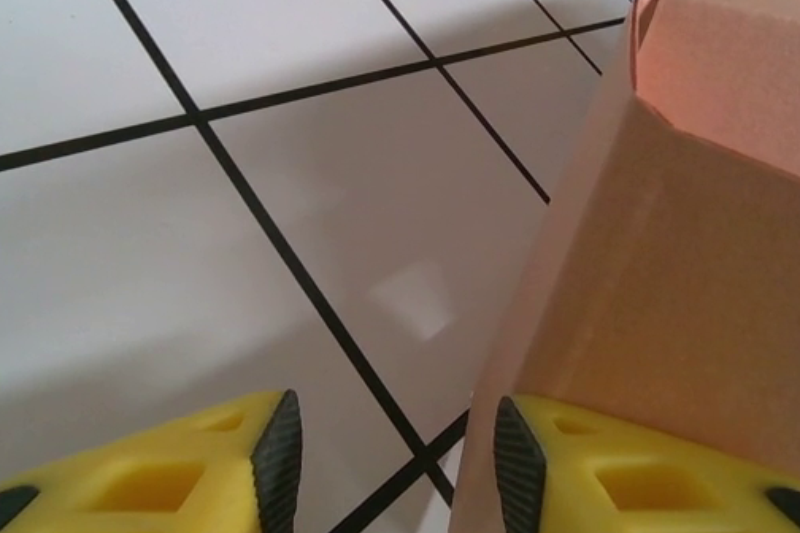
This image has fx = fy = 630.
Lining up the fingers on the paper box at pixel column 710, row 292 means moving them 35 millimetres right and 31 millimetres up.
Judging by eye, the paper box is 71 millimetres from the camera.
